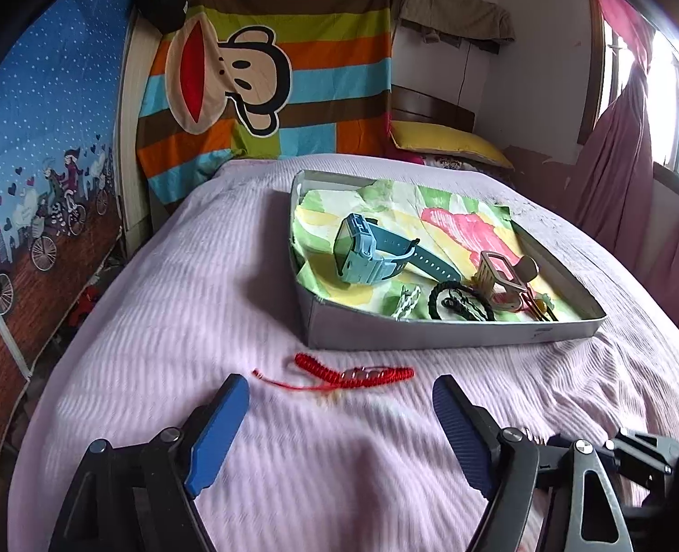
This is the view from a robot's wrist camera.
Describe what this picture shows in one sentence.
A gripper with blue pads reaches over a bed with a pale purple striped cover, where a red braided cord lies in front of a shallow box holding a blue watch and other small accessories.
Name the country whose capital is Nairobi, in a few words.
Kenya, in East Africa
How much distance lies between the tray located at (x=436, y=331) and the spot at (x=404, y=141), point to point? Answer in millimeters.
1252 mm
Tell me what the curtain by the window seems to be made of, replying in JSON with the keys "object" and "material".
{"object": "curtain", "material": "fabric"}
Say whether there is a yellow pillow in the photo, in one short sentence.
Yes, there is a yellow pillow at the back of the bed.
